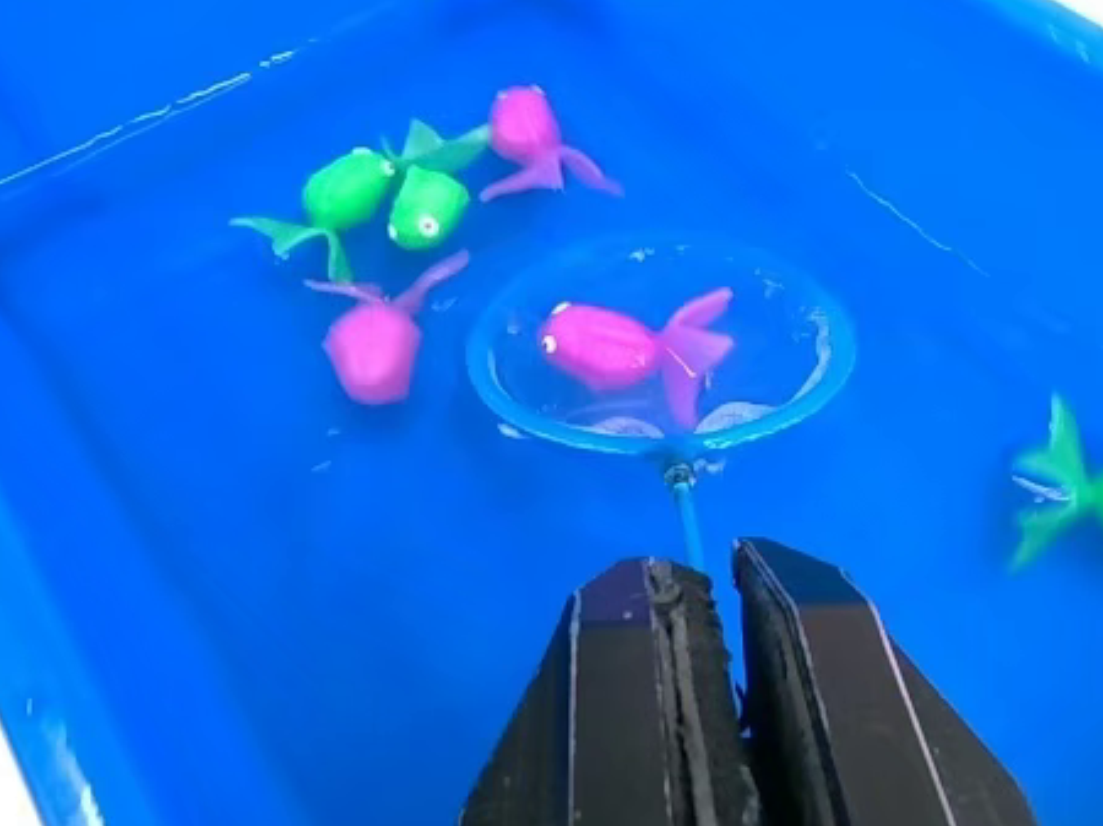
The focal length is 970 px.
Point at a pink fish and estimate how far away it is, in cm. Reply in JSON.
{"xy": [599, 344], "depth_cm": 18.5}
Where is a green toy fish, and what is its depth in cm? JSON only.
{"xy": [430, 207], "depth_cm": 21.8}
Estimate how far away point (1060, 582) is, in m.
0.173
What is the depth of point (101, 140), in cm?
23.9
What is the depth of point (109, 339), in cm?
21.5
